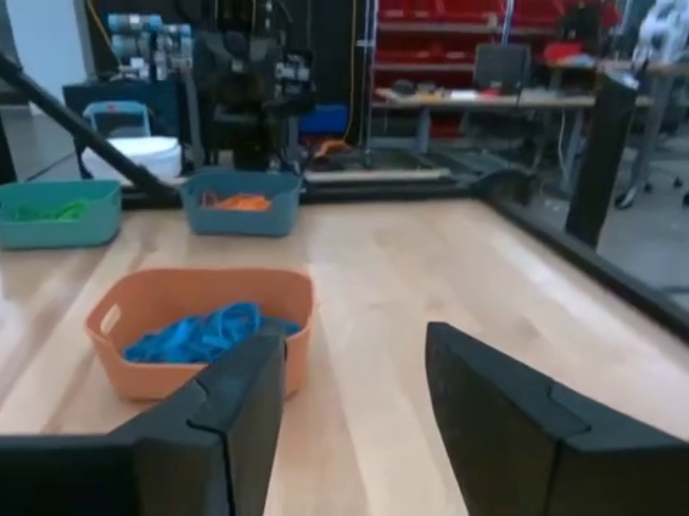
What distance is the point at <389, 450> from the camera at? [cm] Approximately 28.8 cm.
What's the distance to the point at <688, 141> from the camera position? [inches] 139.4 in.
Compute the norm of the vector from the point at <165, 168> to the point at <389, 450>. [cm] About 219.8 cm apart.
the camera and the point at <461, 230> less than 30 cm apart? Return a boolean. false
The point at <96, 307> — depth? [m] 0.315 m, roughly.
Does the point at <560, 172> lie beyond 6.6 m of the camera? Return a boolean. false
